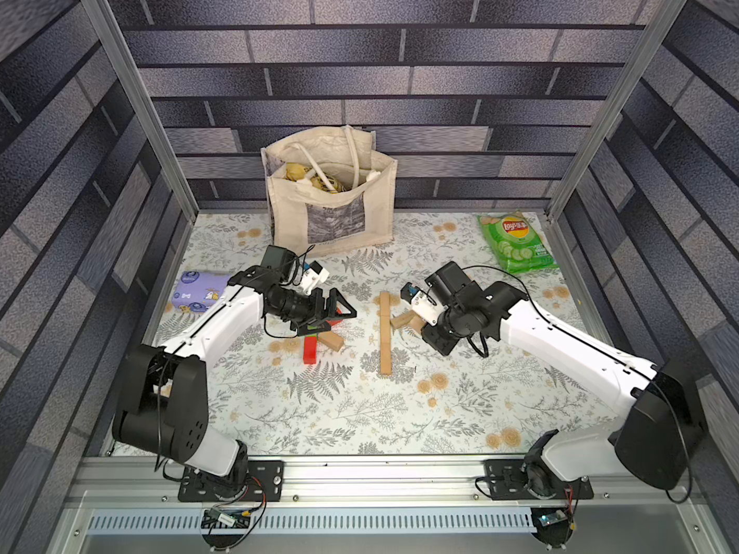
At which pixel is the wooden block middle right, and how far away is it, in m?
(386, 349), 0.932 m
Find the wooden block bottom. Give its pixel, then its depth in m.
(384, 329), 0.969 m
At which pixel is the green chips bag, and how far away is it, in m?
(512, 239), 1.078 m
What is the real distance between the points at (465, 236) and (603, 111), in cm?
47.6
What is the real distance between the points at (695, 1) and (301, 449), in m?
1.21
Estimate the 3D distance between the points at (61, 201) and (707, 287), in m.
1.24
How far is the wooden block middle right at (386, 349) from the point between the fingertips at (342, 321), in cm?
17.2
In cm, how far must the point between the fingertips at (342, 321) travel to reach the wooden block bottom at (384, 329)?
18.1
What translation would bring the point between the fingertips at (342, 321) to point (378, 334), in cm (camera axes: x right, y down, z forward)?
8.7, 5.9, 13.0
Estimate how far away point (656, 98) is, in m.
0.85
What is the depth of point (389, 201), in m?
1.04
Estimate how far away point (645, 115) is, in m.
0.88
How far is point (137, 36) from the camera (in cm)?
85.6
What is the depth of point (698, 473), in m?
0.75
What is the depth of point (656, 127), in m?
0.85
